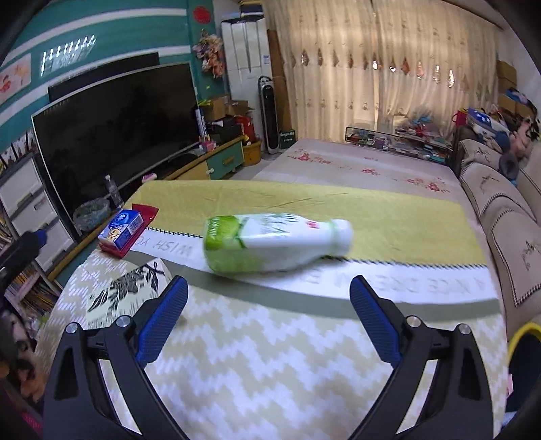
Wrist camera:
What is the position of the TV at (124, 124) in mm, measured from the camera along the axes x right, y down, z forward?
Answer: [-1107, -752, 1194]
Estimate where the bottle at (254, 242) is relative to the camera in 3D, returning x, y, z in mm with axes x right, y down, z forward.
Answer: [-13, 19, 196]
